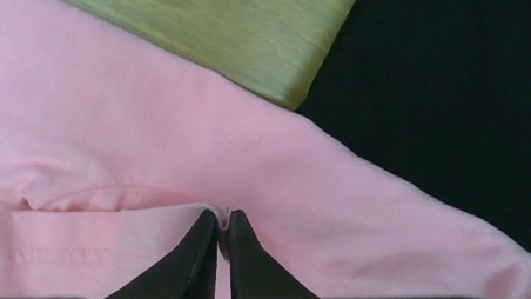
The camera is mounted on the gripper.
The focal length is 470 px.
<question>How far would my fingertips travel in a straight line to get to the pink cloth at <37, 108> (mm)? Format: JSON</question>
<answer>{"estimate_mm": 109}</answer>
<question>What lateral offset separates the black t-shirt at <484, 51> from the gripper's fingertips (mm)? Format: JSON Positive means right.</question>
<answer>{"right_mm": 106}</answer>
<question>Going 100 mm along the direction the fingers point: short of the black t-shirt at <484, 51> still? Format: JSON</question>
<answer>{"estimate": false}</answer>
